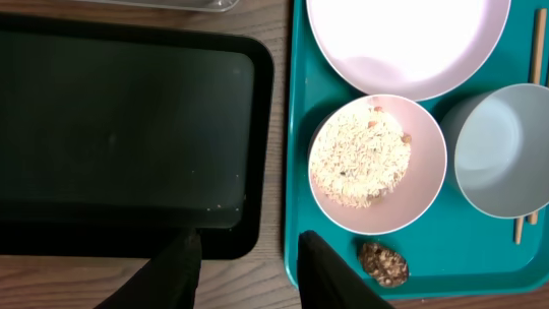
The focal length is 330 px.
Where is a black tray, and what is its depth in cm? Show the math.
Location: (107, 117)
Endpoints: (80, 255), (99, 24)
Size in pixels = √((99 − 80)² + (255 − 24)²) = 232 px
Real size ≈ 19.8 cm
Distance from the camera = focal length × real size ÷ size in pixels = 330 × 19.8 ÷ 232 = 28.2 cm
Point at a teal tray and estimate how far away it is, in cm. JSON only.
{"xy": [295, 196], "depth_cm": 31.5}
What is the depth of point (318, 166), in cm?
30.1
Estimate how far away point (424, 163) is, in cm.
29.6
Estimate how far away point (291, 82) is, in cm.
29.1
